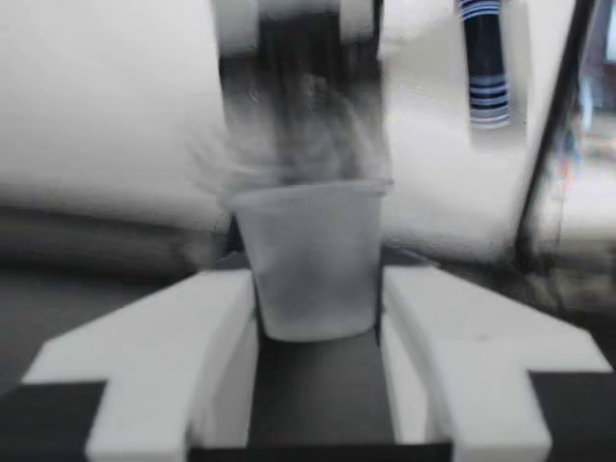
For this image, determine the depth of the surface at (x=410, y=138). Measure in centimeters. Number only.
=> 81
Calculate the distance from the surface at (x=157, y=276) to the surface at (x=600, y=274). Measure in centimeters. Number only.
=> 55
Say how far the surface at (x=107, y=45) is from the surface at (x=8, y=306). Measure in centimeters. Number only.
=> 40
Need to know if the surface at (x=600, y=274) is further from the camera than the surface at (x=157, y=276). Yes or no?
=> yes
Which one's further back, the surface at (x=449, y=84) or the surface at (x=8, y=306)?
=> surface at (x=449, y=84)
